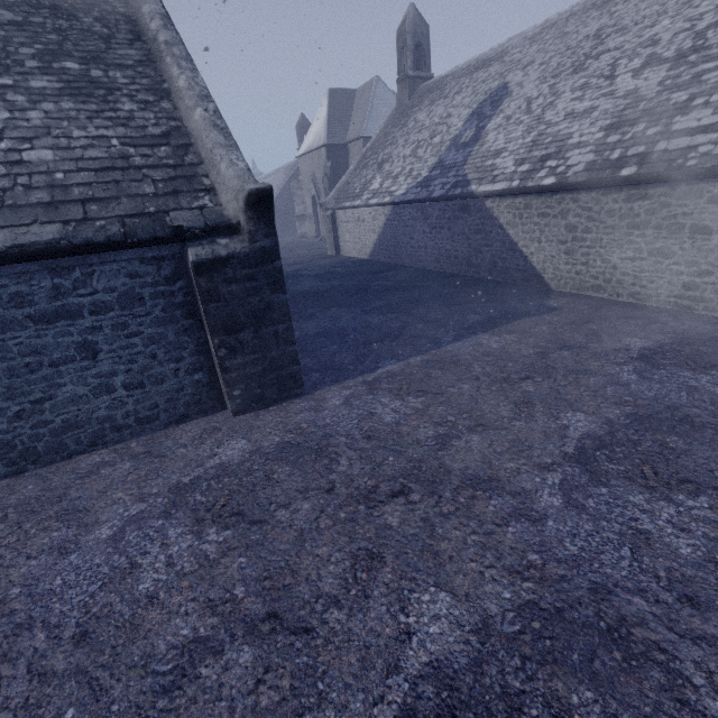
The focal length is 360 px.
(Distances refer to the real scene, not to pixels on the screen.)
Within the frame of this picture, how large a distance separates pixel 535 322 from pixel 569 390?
3.28m

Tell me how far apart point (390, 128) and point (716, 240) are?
1929cm

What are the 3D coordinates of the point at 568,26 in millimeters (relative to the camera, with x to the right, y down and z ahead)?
(7945, -12632, 13633)

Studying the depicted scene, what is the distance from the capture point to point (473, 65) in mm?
17859

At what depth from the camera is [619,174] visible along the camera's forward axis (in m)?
8.39

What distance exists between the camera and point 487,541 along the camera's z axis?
330 cm

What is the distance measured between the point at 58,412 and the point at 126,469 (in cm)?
126

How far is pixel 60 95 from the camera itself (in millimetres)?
5344

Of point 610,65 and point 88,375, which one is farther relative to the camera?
point 610,65

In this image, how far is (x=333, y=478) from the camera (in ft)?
14.0

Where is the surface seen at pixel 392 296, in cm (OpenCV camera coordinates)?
(110, -207, 1195)

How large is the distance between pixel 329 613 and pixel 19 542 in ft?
11.6

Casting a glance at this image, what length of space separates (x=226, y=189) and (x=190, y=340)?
227 cm

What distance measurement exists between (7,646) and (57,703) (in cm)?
83

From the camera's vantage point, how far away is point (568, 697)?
2246 millimetres

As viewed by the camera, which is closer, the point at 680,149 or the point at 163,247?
the point at 163,247

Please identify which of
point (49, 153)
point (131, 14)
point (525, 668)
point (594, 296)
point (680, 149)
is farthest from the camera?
point (594, 296)

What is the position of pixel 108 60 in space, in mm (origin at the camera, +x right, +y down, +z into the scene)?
(-4169, -4971, 5969)

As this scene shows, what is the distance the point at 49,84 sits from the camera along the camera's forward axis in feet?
17.7

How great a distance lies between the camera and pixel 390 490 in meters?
3.99

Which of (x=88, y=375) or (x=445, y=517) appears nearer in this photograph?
(x=445, y=517)

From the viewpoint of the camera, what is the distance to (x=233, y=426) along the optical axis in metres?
5.53

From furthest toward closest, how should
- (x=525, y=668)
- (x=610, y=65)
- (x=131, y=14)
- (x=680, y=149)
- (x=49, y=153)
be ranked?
(x=610, y=65)
(x=680, y=149)
(x=131, y=14)
(x=49, y=153)
(x=525, y=668)
